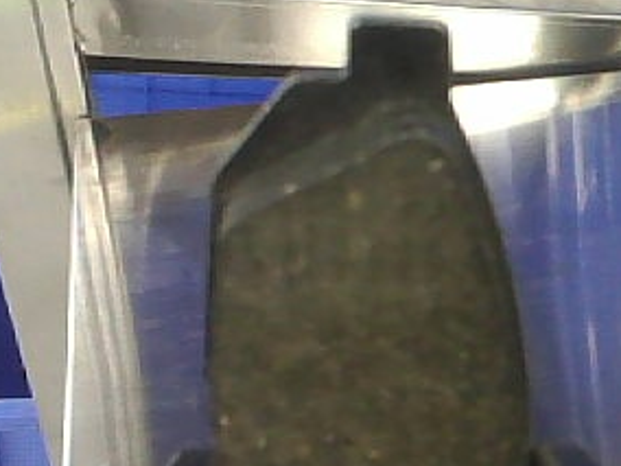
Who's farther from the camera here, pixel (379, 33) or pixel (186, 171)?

pixel (186, 171)

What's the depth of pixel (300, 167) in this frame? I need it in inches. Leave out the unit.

4.1

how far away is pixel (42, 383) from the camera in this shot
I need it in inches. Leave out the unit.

27.2

